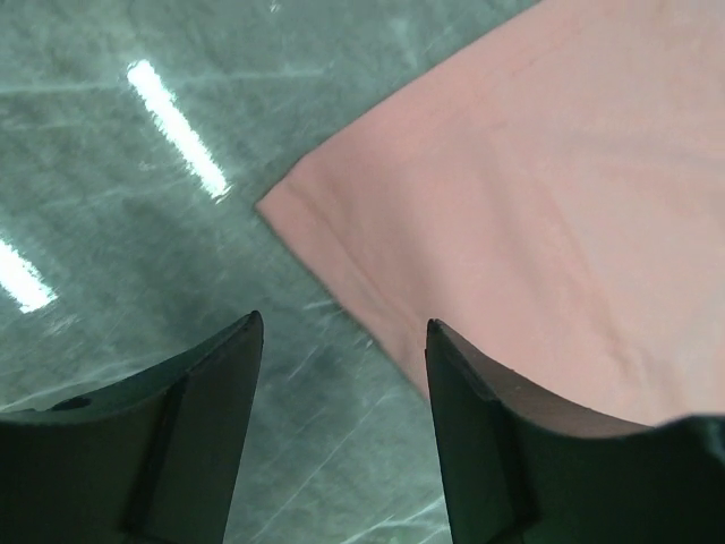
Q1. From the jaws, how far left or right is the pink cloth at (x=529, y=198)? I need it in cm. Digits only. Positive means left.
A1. -9.9

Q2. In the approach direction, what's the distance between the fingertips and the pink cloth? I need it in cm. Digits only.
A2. 11.1

